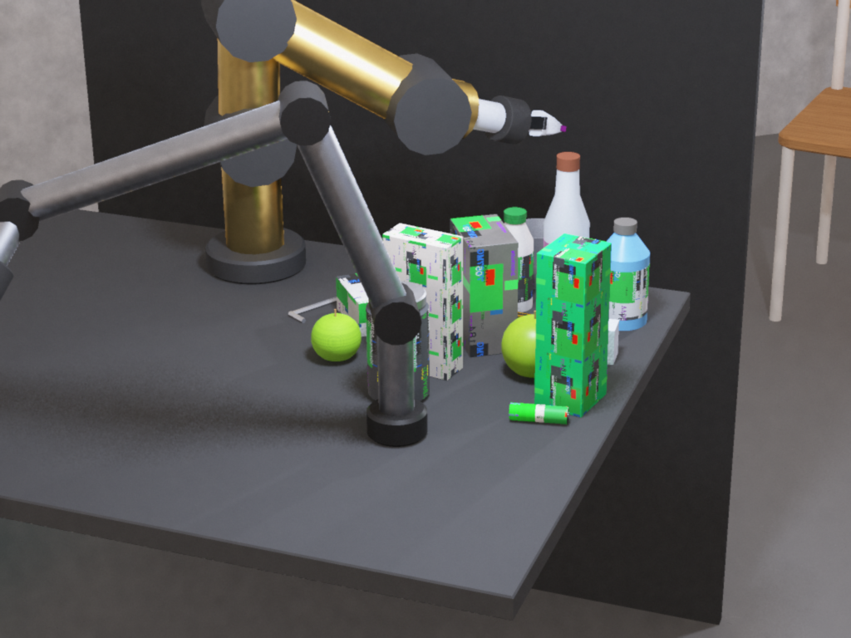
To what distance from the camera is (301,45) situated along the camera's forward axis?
2.44 m

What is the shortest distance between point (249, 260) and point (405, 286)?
0.50 metres

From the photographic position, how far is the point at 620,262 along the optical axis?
237.4cm

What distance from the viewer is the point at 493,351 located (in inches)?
92.55

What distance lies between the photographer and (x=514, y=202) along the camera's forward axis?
2.97 meters

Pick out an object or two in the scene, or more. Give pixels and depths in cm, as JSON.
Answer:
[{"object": "hex key", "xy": [310, 307], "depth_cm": 248.0}, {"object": "box", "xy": [487, 282], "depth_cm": 230.7}]

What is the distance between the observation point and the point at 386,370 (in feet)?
6.91

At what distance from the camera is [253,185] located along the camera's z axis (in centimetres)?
251.1

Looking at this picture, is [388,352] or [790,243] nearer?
[388,352]

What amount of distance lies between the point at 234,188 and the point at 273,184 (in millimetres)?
54

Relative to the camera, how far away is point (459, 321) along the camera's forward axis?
2281 millimetres

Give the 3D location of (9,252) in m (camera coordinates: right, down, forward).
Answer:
(-0.483, -0.077, 2.107)

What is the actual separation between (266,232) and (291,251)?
0.05 metres

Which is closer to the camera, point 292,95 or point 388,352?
point 292,95

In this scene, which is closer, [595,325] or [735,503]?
[595,325]

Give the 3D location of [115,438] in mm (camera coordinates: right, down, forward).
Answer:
(-370, 142, 2160)

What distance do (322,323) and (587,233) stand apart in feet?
1.23

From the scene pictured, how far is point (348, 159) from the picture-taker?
3.04 m
